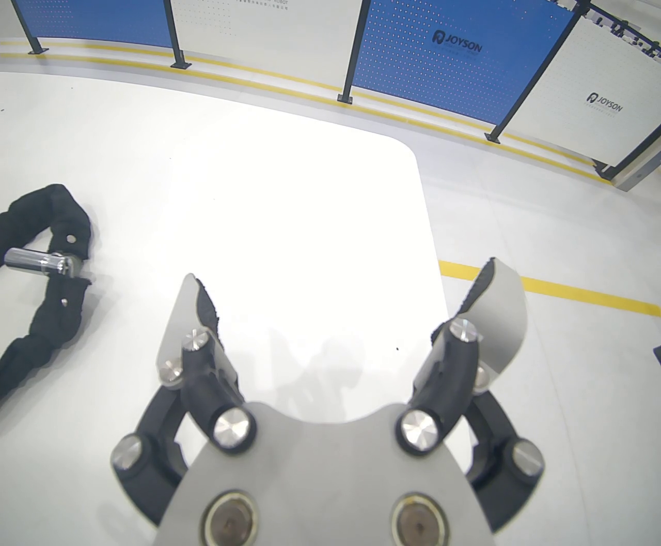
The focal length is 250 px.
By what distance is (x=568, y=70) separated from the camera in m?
1.707

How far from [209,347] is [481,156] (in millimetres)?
2504

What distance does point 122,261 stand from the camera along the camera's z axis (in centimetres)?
21.9

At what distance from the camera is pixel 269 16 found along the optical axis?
5.800 feet

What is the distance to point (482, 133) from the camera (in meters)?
2.292

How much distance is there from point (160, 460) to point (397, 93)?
8.815ft

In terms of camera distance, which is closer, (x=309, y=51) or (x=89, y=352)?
(x=89, y=352)

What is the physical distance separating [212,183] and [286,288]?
0.166 metres

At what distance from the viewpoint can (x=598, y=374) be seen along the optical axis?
1044mm

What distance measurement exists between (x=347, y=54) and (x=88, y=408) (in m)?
2.544

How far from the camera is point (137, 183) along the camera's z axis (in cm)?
27.1

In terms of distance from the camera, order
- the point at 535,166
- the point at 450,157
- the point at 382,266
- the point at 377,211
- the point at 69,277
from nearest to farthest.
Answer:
the point at 69,277 < the point at 382,266 < the point at 377,211 < the point at 450,157 < the point at 535,166

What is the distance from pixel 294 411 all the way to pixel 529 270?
65.18 inches

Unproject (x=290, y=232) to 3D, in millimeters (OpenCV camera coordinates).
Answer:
(-43, -34, 271)

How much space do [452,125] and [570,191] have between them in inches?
45.33

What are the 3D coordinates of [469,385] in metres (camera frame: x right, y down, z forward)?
(0.040, 0.035, 0.069)

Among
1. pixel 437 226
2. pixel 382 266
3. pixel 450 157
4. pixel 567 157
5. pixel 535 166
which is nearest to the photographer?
pixel 382 266

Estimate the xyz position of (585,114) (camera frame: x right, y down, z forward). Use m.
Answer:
(2.200, -1.294, 1.930)

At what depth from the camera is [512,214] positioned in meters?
1.633

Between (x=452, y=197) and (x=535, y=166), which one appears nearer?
(x=452, y=197)

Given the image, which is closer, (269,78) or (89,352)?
(89,352)

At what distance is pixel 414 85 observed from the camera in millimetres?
2065

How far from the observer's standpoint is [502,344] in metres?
0.080
